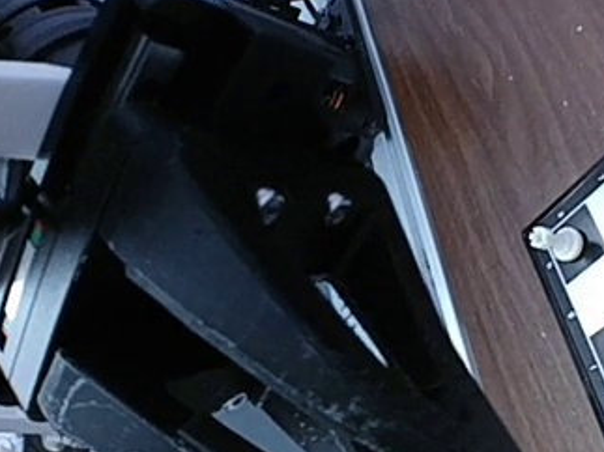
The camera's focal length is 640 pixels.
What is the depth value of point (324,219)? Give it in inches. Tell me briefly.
About 5.0 inches from the camera.
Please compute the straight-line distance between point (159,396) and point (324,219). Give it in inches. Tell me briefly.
roughly 1.9 inches
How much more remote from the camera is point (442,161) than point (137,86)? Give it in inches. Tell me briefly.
13.2 inches farther.
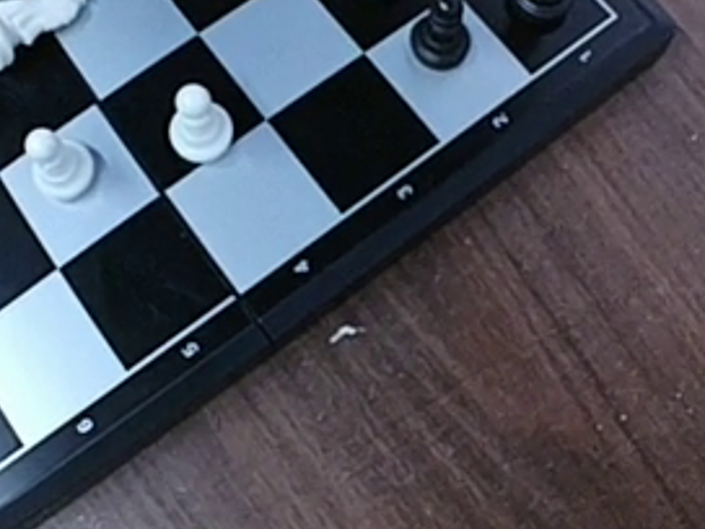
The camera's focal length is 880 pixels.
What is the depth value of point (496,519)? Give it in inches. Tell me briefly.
About 8.4 inches from the camera.
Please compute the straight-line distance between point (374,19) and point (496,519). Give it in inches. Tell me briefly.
roughly 5.3 inches
